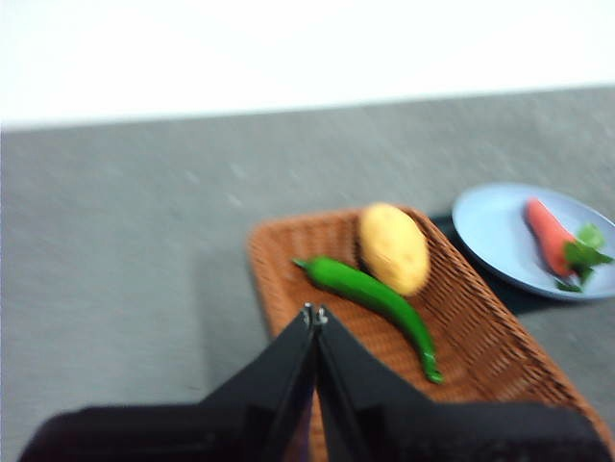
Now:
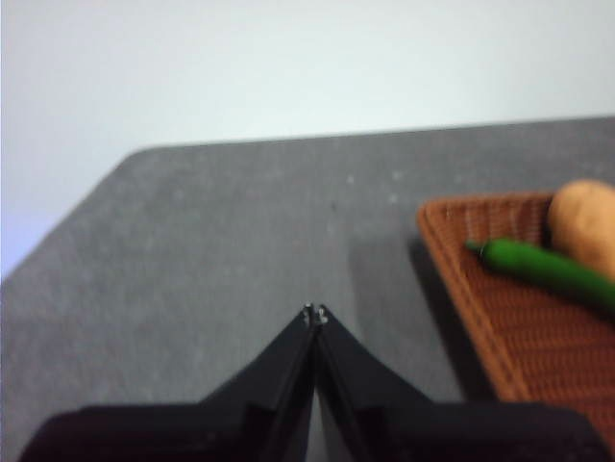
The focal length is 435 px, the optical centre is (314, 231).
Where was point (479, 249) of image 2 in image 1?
[304, 267]
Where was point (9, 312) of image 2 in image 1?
out of view
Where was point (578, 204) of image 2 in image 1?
[377, 227]
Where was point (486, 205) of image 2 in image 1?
[307, 225]
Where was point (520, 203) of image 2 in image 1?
[333, 222]
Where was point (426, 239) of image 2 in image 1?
[256, 269]
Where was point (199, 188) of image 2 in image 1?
[21, 196]
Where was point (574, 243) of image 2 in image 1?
[374, 260]
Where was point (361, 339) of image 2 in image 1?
[203, 365]
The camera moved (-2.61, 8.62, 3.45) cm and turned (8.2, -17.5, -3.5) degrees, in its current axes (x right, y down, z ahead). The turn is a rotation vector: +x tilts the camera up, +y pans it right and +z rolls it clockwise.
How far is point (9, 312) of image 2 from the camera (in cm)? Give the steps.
In image 1: out of view, so can't triangulate
Depth by eye: about 40.2 cm
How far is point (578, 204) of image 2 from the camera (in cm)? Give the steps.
In image 1: (377, 227)
Lens distortion: small
Without the rotation = (377, 227) rotated by (-8.2, 17.5, 3.5) degrees = (523, 302)
Shift in y = 302 - 204 = 98 px
Pixels from centre = 302 - 231 = 71 px
Depth = (focal length * move down - pixels from centre * move ahead) / shift = (435 * 8.62 - 71 * 3.45) / 98 = (3749.7 - 244.95) / 98 = 3504.75 / 98 = 35.8 cm
